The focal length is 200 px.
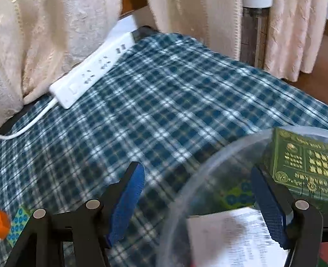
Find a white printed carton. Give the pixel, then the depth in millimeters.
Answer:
[234,257], 105 millimeters

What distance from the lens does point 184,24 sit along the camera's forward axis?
439mm

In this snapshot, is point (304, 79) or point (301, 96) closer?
point (301, 96)

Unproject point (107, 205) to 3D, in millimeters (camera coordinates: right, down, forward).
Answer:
(-26, 32, 83)

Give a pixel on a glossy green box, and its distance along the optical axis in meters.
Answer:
[310, 165], 0.112 meters

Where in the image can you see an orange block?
(0, 224)

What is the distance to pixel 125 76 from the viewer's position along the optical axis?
0.317m

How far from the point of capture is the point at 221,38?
0.423m

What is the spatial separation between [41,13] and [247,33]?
49.9 cm

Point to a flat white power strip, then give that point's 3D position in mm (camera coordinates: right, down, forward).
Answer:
(93,69), at (-129, -109, 321)

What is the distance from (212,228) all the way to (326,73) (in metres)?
1.696

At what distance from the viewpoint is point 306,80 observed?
1132mm

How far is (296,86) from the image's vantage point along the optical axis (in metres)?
1.119

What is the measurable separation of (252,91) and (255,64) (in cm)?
39.9

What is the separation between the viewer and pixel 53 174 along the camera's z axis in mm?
237

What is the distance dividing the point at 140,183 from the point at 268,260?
0.099 metres

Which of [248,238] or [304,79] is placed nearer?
[248,238]

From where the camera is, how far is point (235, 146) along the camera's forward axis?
0.165m

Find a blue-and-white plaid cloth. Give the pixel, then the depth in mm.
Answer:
(148, 104), 268 mm

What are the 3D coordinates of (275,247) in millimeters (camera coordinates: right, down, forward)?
(71, 81, 101)

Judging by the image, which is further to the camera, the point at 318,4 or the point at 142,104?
the point at 318,4

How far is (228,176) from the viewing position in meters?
0.164
